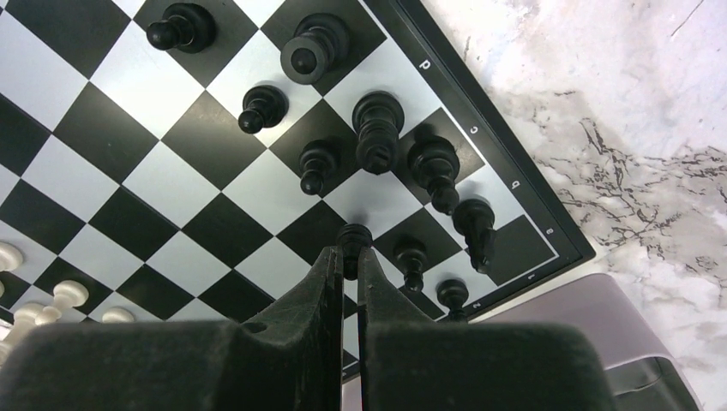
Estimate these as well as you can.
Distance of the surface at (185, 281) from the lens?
About 7.6 inches.
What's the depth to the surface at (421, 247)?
About 6.9 inches.
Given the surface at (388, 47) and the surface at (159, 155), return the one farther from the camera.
The surface at (159, 155).
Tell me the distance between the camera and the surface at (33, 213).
About 6.9 inches.
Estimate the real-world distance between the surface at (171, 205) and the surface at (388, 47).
About 4.6 inches.
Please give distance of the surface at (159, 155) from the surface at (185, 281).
About 2.8 inches.
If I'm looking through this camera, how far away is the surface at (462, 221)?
About 6.3 inches.
